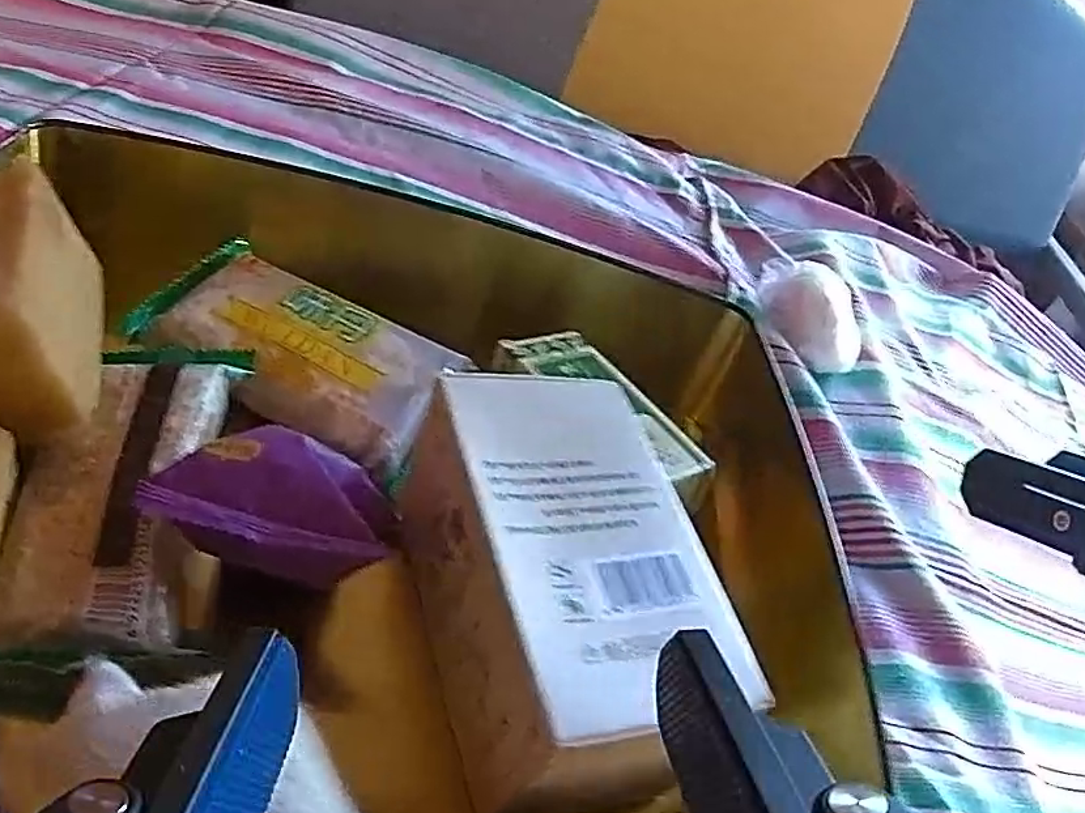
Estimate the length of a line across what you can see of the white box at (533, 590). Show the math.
Actual size ≈ 6.3 cm
Endpoints: (426, 620), (702, 543)
Size in pixels = √((702 − 426)² + (620 − 543)²) = 287 px
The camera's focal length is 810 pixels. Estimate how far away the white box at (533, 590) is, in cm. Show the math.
Depth = focal length × actual size / size in pixels = 810 × 6.3 / 287 = 17.8 cm
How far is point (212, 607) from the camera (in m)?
0.174
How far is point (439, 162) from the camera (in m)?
0.399
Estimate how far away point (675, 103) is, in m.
0.928
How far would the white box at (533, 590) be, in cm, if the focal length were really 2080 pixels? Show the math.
Depth = focal length × actual size / size in pixels = 2080 × 6.3 / 287 = 45.7 cm
